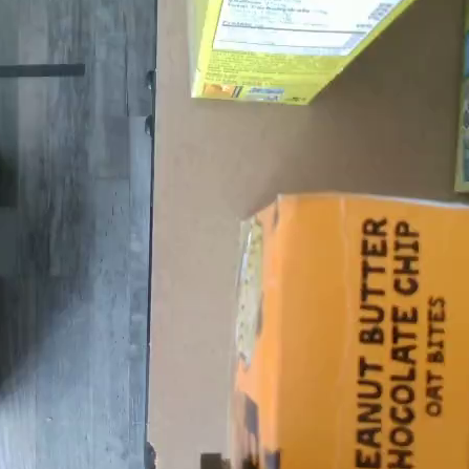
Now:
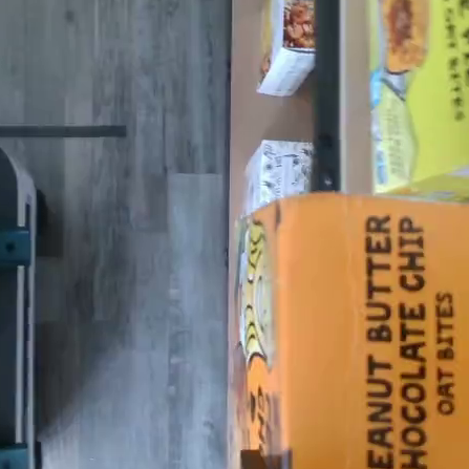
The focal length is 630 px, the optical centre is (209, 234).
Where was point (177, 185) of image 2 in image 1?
[140, 129]
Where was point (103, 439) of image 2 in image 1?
[60, 398]
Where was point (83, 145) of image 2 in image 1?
[38, 85]
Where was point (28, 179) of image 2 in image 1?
out of view
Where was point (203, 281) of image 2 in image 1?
hidden
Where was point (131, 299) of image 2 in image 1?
[90, 252]
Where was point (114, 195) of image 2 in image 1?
[72, 140]
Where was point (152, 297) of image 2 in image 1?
[113, 250]
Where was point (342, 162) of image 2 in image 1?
[155, 58]
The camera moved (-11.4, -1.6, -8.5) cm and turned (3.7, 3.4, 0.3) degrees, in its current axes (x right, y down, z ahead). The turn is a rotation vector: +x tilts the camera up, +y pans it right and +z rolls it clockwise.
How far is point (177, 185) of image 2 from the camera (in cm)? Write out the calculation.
In image 1: (140, 129)
Lens distortion: small
With the camera's turn undone = (140, 129) rotated by (-3.7, -3.4, -0.3) degrees = (102, 170)
Disparity in x = 102 - 177 = -75 px
Pixels from centre = 102 - 209 = -107 px
Depth = (focal length · move right - pixels from centre · move ahead) / disparity = (630 · (-11.4) - (-107) · (-8.5)) / (-75) = (-7182 - 909.5) / (-75) = -8091.5 / (-75) = 107.9 cm
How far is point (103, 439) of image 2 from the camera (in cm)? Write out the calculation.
In image 1: (60, 398)
Lens distortion: small
With the camera's turn undone = (60, 398) rotated by (-3.7, -3.4, -0.3) degrees = (18, 446)
Disparity in x = 18 - 103 = -85 px
Pixels from centre = 18 - 209 = -191 px
Depth = (focal length · move right - pixels from centre · move ahead) / disparity = (630 · (-11.4) - (-191) · (-8.5)) / (-85) = (-7182 - 1623.5) / (-85) = -8805.5 / (-85) = 103.6 cm
